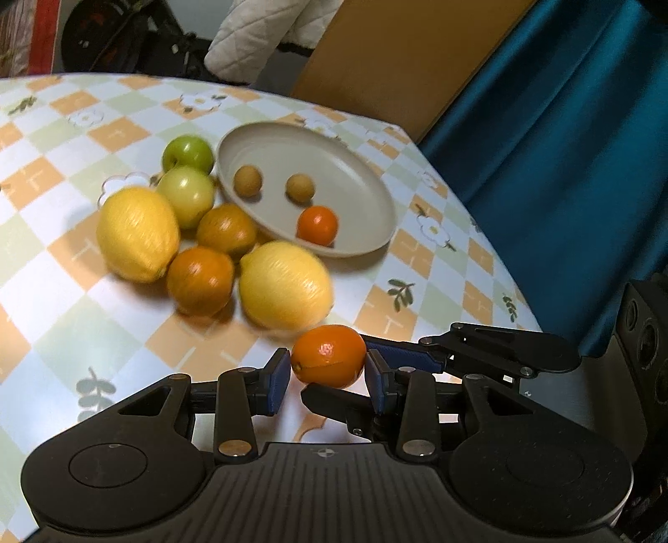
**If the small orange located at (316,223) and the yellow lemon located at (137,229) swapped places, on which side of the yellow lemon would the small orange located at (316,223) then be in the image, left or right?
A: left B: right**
A

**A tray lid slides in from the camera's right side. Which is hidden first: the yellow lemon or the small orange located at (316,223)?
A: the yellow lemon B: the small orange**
B

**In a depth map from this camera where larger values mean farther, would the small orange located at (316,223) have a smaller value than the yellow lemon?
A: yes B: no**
B

